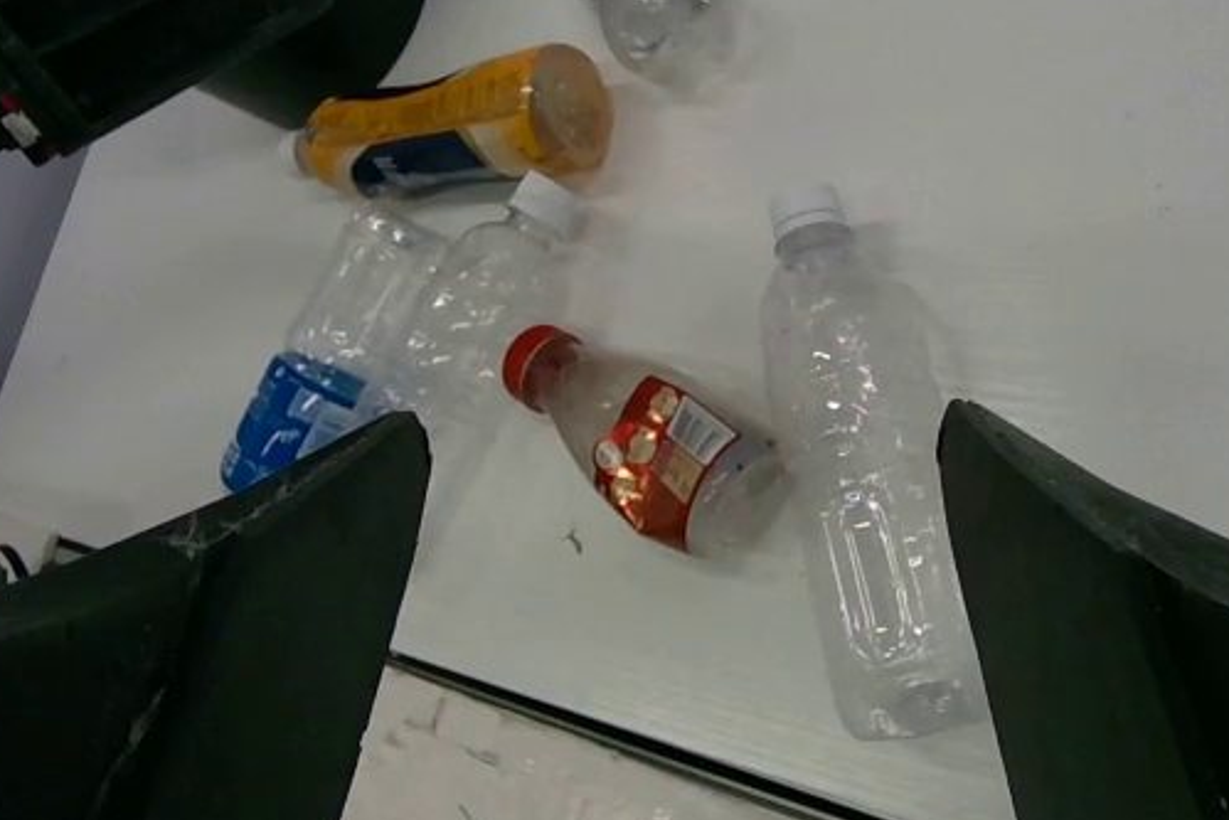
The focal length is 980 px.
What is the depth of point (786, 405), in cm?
36.6
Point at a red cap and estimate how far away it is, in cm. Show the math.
Pixel: (545, 341)
Edge pixels: (514, 396), (554, 328)
Span in pixels = sqrt((554 - 514)**2 + (396 - 328)**2) = 79 px
Physical span ~ 3.6 cm
Distance from the camera = focal length * physical span / span in pixels = 980 * 3.6 / 79 = 44.7 cm
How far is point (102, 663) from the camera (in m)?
0.071
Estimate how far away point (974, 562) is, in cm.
12.7
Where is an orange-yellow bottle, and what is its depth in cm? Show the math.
Pixel: (511, 114)
Edge pixels: (439, 79), (465, 182)
Span in pixels = sqrt((465 - 439)**2 + (182 - 79)**2) = 106 px
Physical span ~ 5.4 cm
Distance from the camera = focal length * physical span / span in pixels = 980 * 5.4 / 106 = 49.9 cm
